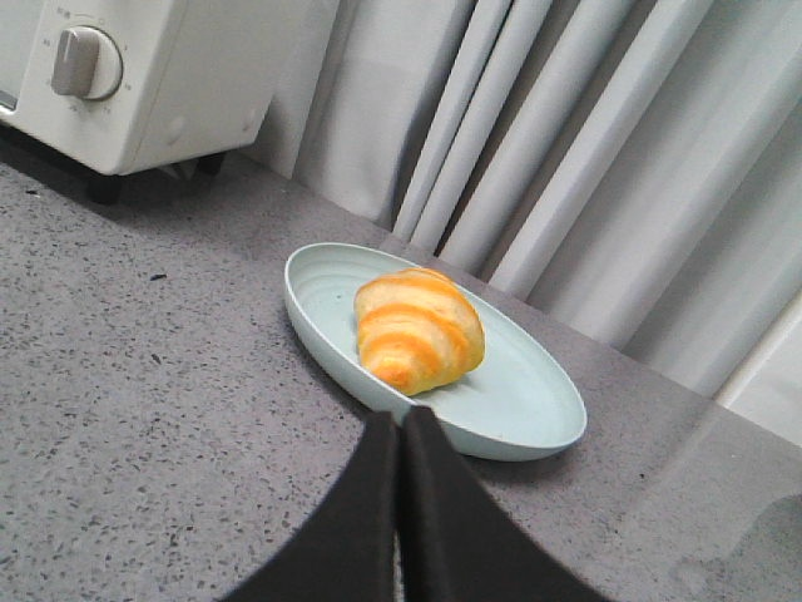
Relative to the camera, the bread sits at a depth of 34 centimeters.
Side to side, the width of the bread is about 8 centimeters.
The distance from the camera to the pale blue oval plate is 41 centimeters.
